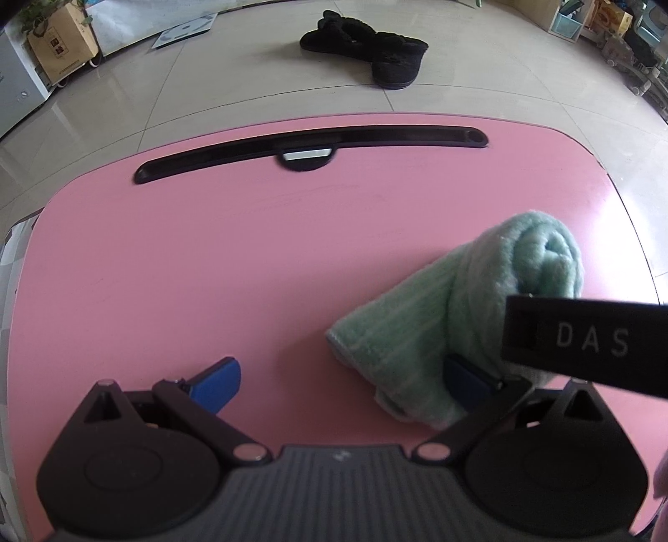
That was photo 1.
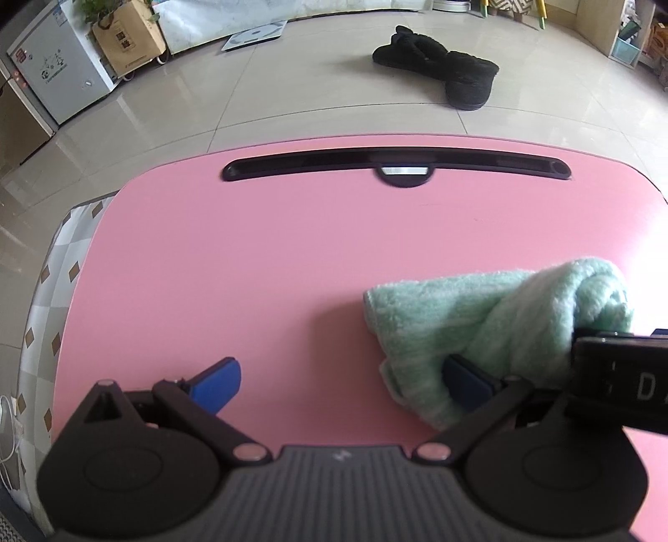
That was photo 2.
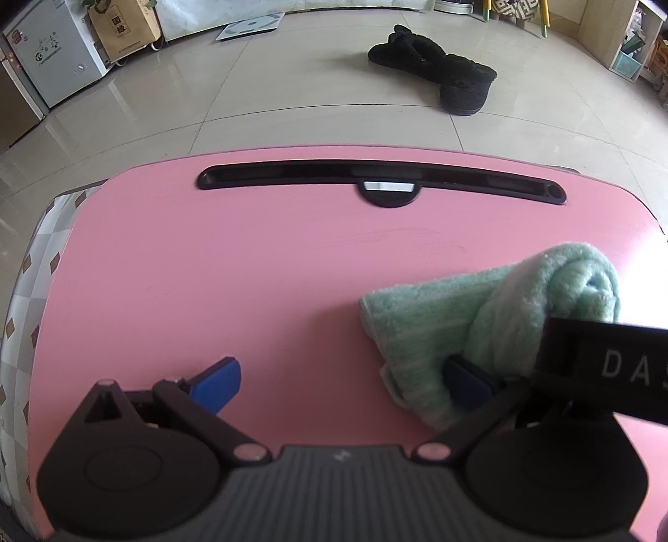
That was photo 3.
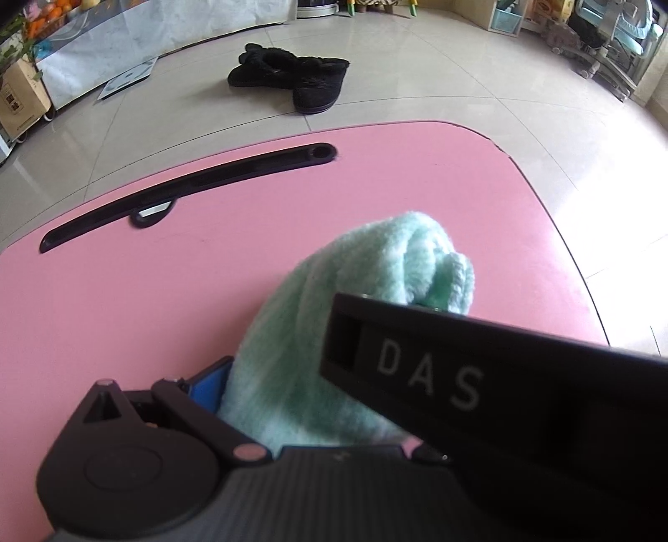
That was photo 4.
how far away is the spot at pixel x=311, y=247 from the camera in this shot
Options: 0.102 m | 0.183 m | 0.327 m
0.183 m
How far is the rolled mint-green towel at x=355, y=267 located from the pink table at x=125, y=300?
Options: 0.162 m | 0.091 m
0.162 m
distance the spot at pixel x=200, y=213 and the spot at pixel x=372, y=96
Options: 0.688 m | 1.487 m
0.688 m
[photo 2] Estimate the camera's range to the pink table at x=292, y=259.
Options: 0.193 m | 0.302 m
0.193 m
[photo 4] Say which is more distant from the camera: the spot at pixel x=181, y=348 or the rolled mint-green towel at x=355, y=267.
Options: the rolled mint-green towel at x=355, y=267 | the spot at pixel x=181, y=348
the spot at pixel x=181, y=348
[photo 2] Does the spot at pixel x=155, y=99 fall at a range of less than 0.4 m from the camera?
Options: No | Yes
No
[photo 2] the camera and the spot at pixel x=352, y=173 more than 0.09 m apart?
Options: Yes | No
Yes
